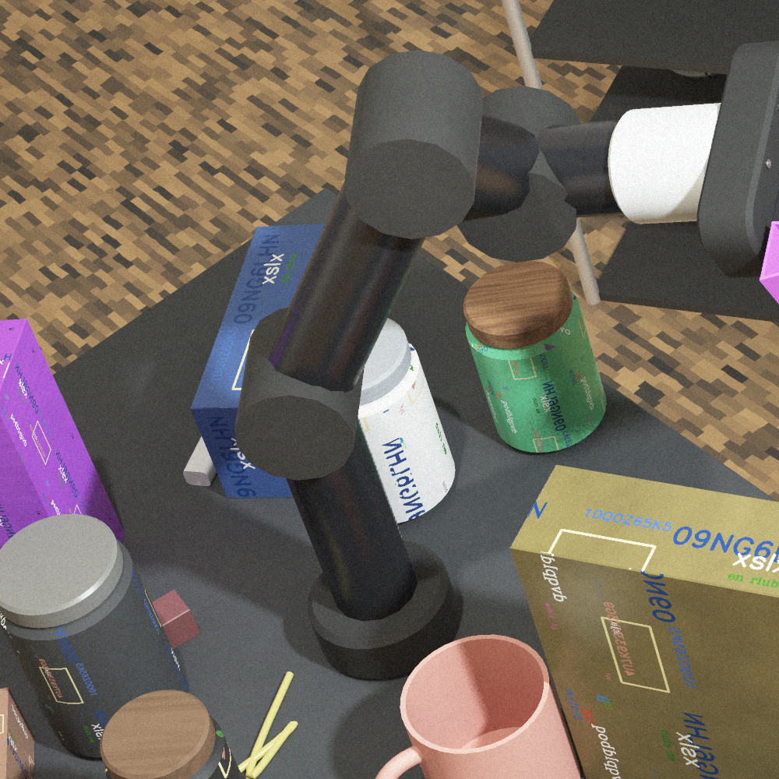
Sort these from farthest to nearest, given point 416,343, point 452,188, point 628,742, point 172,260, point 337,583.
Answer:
point 172,260 → point 416,343 → point 337,583 → point 628,742 → point 452,188

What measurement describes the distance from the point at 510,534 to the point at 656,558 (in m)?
0.319

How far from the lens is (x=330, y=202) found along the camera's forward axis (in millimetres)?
2092

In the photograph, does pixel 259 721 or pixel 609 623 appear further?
pixel 259 721

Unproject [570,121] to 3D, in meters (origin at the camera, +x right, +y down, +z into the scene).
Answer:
(0.099, -0.147, 1.631)

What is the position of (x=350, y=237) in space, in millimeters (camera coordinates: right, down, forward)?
(-20, -79, 1541)

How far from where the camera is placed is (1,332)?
1.770 meters

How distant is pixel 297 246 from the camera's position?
193.3 cm

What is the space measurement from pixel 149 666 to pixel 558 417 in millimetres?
299

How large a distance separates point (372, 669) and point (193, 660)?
124 mm

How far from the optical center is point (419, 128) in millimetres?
1478

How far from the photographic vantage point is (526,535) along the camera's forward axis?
1.537 metres

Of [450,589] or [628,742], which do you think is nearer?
[628,742]

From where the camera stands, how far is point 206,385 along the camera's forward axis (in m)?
1.858

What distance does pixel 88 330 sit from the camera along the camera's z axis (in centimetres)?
324.5

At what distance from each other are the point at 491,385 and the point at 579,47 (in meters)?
1.066

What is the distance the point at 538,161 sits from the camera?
5.216 ft
